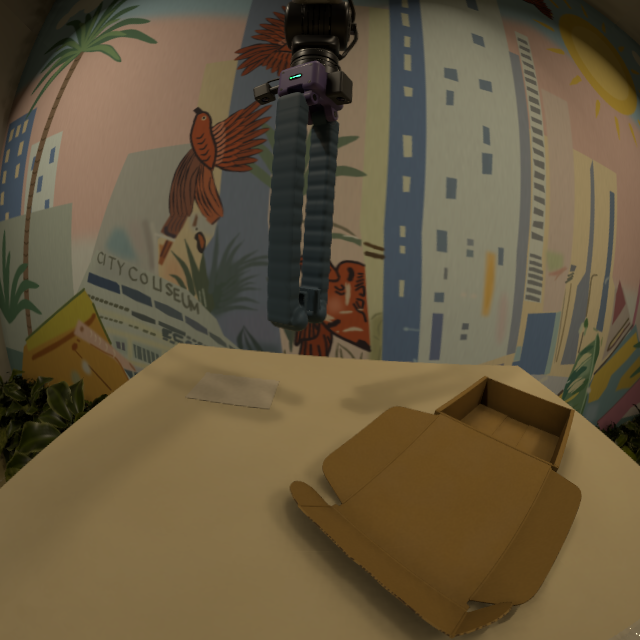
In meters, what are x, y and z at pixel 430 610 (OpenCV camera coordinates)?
(0.071, 0.186, 0.113)

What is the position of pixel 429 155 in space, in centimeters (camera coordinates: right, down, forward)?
(33.2, -49.9, 75.4)

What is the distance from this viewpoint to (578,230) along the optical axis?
77.4cm

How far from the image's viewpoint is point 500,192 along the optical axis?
0.77 meters

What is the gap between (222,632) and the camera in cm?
10.4

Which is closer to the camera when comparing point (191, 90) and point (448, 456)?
point (448, 456)

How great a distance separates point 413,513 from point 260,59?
115.6cm

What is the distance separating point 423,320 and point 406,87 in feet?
2.49

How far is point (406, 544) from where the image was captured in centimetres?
18.4

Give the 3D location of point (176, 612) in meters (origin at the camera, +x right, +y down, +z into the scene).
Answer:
(-0.097, 0.198, 0.110)

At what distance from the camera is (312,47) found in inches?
10.08

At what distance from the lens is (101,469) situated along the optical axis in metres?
0.22

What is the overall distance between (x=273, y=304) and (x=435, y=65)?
99.1 cm

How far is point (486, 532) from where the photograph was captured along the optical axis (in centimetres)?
17.1

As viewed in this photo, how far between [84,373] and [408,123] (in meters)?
1.57

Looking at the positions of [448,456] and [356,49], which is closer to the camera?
[448,456]

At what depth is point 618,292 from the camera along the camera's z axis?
819 mm

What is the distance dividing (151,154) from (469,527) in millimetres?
1167

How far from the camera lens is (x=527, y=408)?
355 mm

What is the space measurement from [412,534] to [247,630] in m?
0.15

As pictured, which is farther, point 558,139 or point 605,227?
point 605,227

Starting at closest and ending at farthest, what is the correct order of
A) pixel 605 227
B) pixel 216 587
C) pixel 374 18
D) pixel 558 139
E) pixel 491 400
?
pixel 216 587
pixel 491 400
pixel 374 18
pixel 558 139
pixel 605 227

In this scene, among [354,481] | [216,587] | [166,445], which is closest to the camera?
[216,587]
